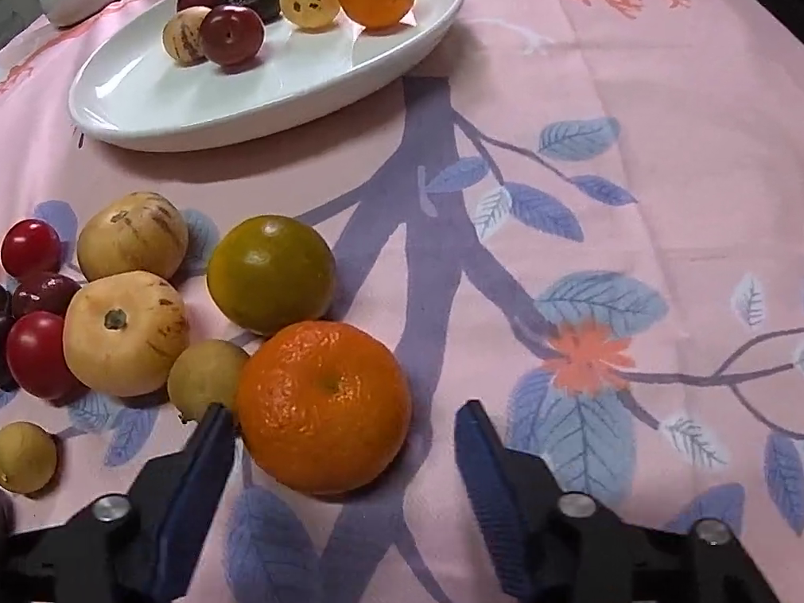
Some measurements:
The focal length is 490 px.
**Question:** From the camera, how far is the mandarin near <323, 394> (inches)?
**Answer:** 4.4

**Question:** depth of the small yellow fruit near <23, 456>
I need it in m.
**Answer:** 0.132

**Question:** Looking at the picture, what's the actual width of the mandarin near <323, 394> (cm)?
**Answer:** 4.4

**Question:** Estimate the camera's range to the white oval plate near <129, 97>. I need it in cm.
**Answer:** 28.0

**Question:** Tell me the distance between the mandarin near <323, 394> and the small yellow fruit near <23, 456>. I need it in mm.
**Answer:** 111

